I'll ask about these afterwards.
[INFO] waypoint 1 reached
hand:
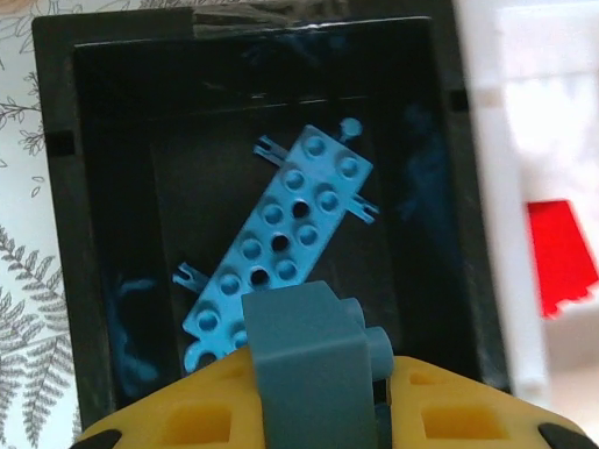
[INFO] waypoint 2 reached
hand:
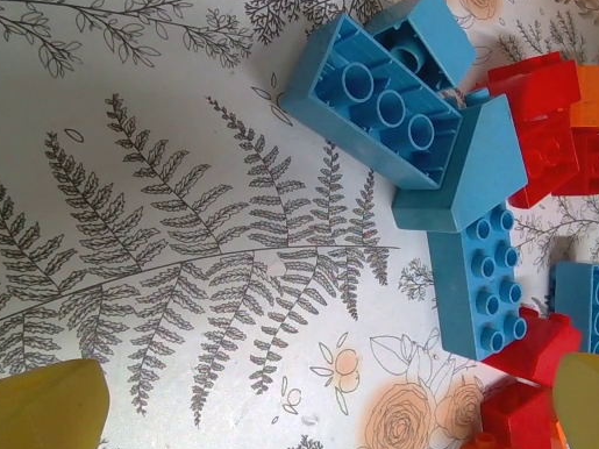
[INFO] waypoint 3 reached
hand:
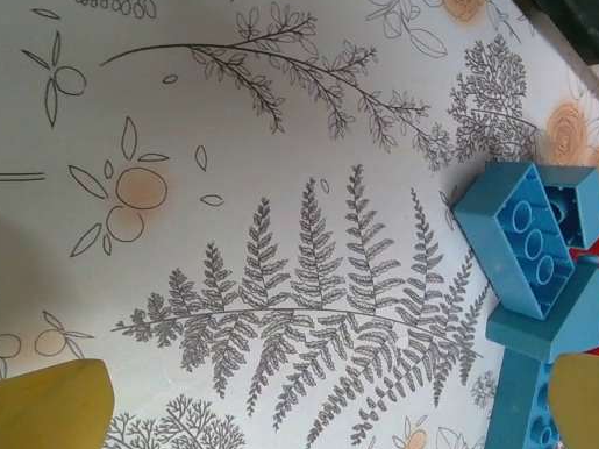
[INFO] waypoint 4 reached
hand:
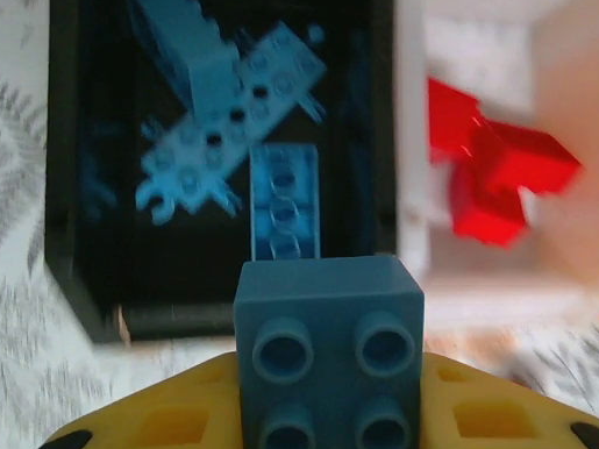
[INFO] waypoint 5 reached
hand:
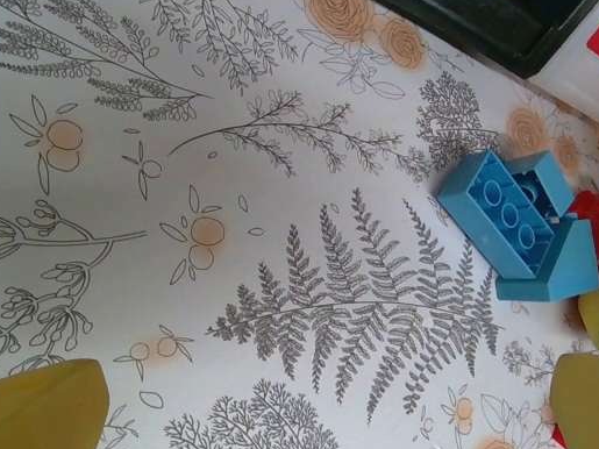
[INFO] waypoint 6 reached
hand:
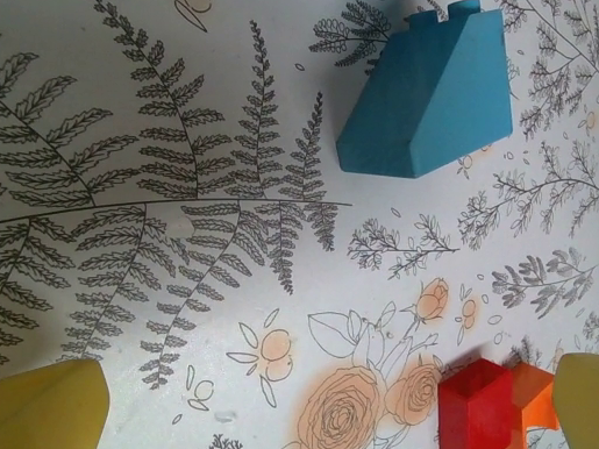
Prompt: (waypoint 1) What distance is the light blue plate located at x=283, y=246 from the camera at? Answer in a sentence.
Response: The depth of the light blue plate located at x=283, y=246 is 18.6 centimeters.

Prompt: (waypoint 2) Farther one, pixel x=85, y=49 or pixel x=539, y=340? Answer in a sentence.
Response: Between pixel x=85, y=49 and pixel x=539, y=340, the greater distance from the camera belongs to pixel x=539, y=340.

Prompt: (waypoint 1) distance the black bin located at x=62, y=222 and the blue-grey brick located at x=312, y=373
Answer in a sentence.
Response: The vector from the black bin located at x=62, y=222 to the blue-grey brick located at x=312, y=373 has a length of 8.5 centimeters.

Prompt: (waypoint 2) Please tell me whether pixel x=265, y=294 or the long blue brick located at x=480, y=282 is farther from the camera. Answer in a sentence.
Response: Of the pair pixel x=265, y=294 and the long blue brick located at x=480, y=282, the one farther out is the long blue brick located at x=480, y=282.

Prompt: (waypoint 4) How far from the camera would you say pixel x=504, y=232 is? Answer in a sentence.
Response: Along the camera's viewing axis, pixel x=504, y=232 is 21.9 centimeters out.

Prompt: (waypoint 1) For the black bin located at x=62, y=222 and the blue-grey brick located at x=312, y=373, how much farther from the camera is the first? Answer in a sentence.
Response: Depth-wise, the black bin located at x=62, y=222 exceeds the blue-grey brick located at x=312, y=373 by 5.1 centimeters.

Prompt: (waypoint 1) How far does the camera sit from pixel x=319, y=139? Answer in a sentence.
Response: The depth at pixel x=319, y=139 is 18.4 centimeters.

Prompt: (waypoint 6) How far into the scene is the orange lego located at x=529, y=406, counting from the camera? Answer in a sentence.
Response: The image puts the orange lego located at x=529, y=406 at a depth of 20.1 centimeters.

